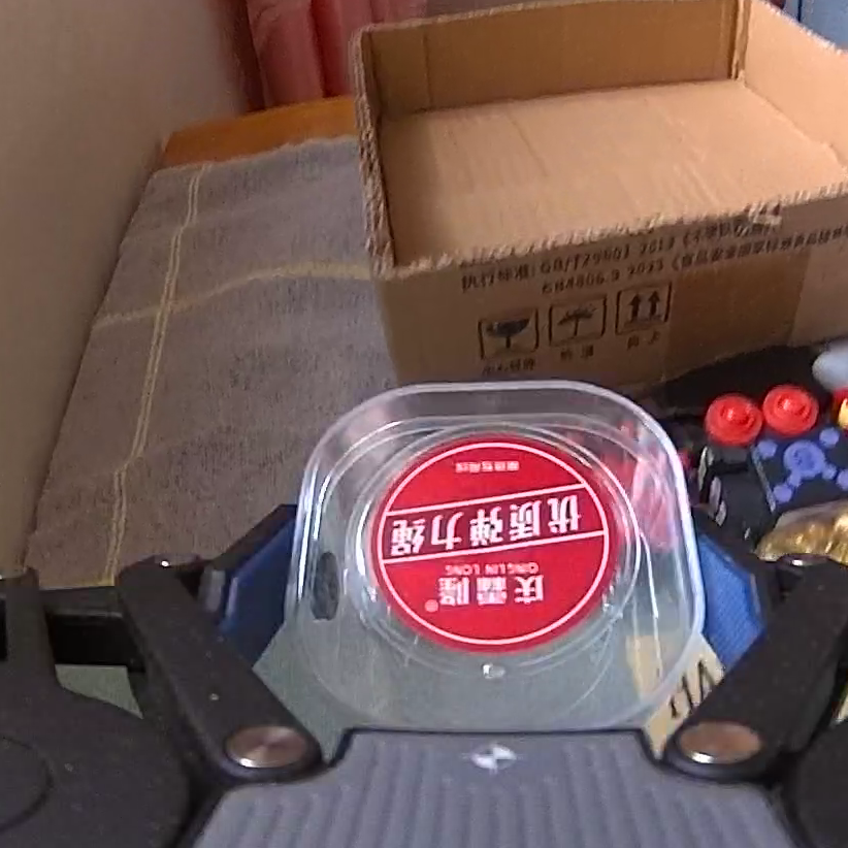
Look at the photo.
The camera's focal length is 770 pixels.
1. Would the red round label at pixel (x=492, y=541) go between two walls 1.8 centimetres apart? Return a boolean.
false
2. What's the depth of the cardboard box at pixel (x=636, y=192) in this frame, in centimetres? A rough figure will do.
I'd say 37 centimetres.
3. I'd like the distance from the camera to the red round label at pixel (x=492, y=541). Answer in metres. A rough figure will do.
The depth is 0.13 metres.
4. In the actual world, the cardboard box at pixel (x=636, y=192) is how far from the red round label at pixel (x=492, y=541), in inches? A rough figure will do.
That's roughly 11 inches.
